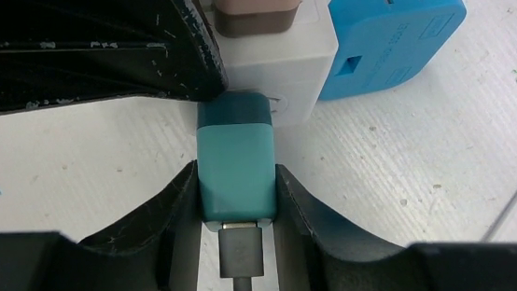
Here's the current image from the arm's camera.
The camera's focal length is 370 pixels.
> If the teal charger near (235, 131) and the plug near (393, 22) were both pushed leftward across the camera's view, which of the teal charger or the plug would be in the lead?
the teal charger
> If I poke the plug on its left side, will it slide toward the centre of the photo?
no
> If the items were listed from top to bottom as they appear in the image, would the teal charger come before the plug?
no
